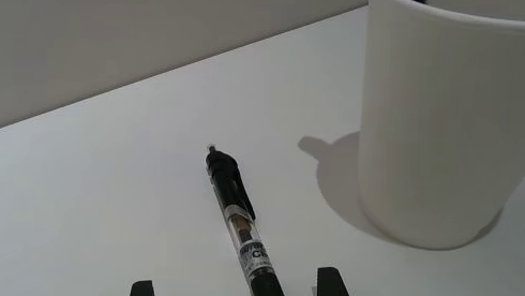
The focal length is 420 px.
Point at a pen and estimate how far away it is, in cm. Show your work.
Position in the image: (245, 245)
Edge pixels: (242, 271), (270, 261)
Size in the image = √((270 − 242)² + (271 − 261)²) = 30 px
Actual size ≈ 1.3 cm
Depth = focal length × actual size / size in the image = 420 × 1.3 / 30 = 18.2 cm
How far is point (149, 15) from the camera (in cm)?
30.5
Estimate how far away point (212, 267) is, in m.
0.205
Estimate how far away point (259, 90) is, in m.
0.313
